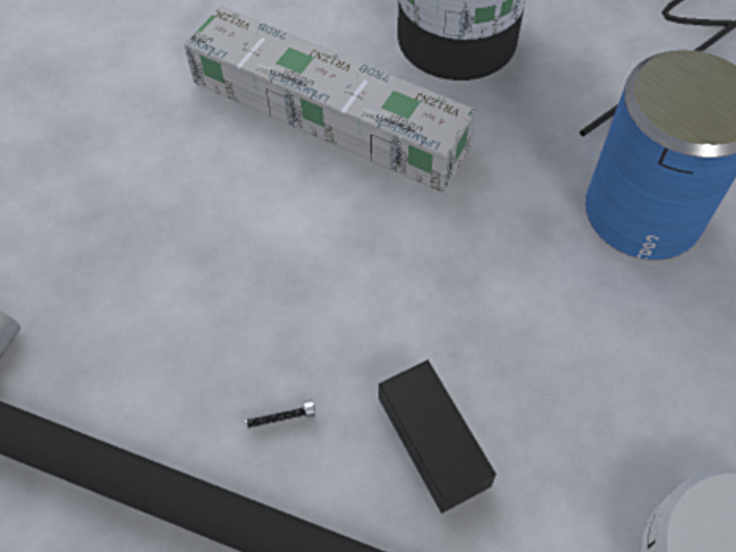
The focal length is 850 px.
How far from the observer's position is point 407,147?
52.2 cm

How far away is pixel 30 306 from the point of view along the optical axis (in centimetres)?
50.5

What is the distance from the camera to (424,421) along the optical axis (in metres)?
0.44

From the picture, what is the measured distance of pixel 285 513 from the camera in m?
0.42

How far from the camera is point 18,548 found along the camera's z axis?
43.6 centimetres

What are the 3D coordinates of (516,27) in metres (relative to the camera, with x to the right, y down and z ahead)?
(0.102, -0.170, 0.573)

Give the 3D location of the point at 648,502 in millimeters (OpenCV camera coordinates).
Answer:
(145, 117, 444)

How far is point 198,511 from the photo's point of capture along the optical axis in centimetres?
41.9

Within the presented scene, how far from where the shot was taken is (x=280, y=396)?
0.47 m

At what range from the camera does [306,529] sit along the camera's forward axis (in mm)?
416

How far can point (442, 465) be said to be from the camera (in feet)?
1.41

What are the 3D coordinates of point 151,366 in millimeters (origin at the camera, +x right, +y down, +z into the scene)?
(-123, 51, 485)
